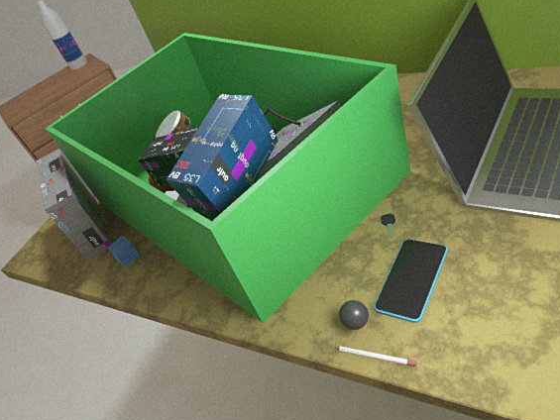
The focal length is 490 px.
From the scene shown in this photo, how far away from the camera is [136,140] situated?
1159 millimetres

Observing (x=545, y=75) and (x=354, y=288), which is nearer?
(x=354, y=288)

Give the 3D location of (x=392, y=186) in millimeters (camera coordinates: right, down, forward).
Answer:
(202, -42, 893)

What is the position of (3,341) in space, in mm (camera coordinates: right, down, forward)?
(-1257, 597, 2136)

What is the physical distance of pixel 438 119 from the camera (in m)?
0.769

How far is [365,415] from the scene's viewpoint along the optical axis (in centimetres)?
145.7

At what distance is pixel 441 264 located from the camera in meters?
0.742

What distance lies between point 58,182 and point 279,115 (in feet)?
1.525

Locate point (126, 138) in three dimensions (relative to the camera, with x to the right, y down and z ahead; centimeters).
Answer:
(-36.4, -17.0, 113.9)

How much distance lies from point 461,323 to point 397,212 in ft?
0.785

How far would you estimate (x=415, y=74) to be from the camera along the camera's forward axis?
1147 mm

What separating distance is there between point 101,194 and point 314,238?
0.533 m

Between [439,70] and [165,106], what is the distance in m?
0.665

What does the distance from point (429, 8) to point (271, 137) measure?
1.690 feet

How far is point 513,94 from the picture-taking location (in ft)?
3.191

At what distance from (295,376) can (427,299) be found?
3.325 feet

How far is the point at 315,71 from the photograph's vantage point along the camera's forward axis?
90.5cm

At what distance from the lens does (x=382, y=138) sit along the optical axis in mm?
818

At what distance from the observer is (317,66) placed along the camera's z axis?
0.892 meters

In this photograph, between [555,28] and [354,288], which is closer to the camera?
[354,288]
